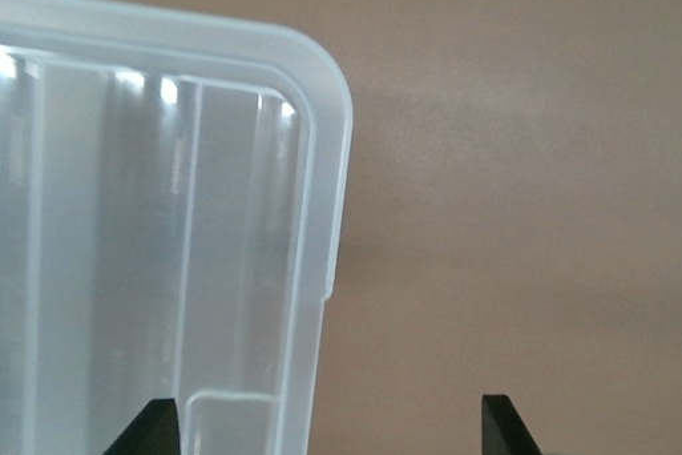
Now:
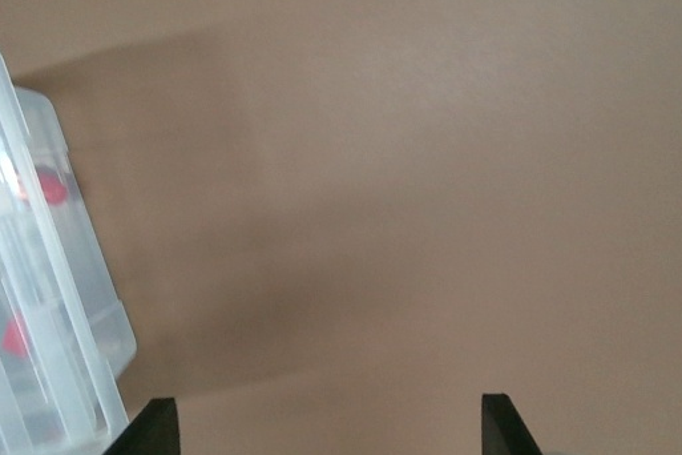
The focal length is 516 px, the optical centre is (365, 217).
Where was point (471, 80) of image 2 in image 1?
[600, 300]
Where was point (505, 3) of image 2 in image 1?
out of view
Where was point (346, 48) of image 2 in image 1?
[460, 198]
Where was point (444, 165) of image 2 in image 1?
[522, 393]
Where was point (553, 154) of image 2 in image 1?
[658, 425]
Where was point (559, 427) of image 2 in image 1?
out of view
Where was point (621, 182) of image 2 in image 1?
out of view
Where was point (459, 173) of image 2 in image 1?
[536, 409]
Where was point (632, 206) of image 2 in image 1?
out of view
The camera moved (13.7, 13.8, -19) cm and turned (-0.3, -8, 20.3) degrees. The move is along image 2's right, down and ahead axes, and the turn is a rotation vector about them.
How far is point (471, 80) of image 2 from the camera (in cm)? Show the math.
Match in image 1: (600, 300)
Lens distortion: small
With the camera's turn undone = (600, 300) rotated by (0.3, 8, -20.3) degrees = (708, 197)
Parallax in x = 708 - 471 = 237 px
Pixels from centre = 708 - 365 = 343 px
Depth = (focal length * move right - pixels from centre * move ahead) / parallax = (516 * 13.7 - 343 * (-19)) / 237 = (7069.2 - (-6517)) / 237 = 13586.2 / 237 = 57.3 cm
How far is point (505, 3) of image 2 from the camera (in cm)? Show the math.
Match in image 1: out of view, so can't triangulate
Depth ~ 55.7 cm
